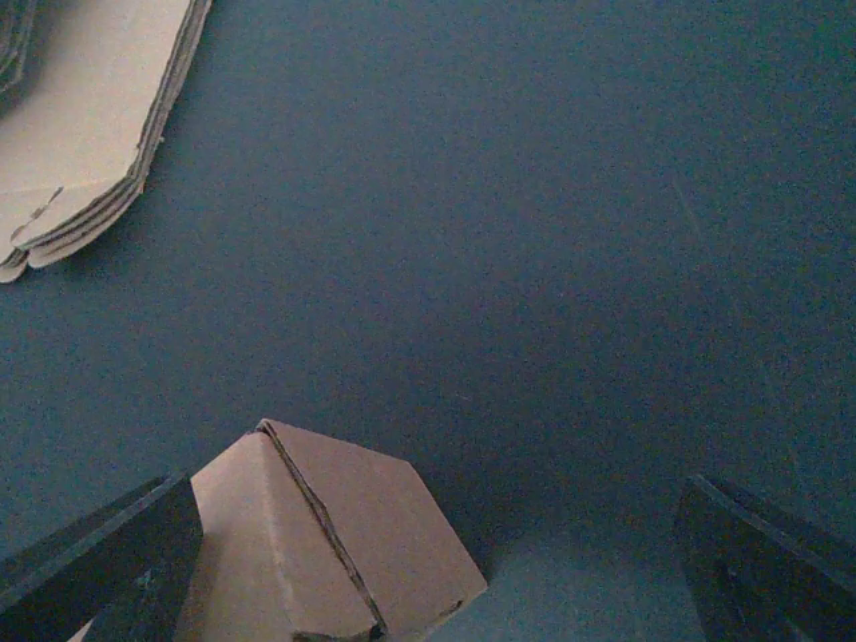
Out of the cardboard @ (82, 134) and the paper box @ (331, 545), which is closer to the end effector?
The paper box.

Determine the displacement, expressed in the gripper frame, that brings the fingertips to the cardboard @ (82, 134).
8.7 inches to the left, 1.4 inches up, 10.6 inches forward.

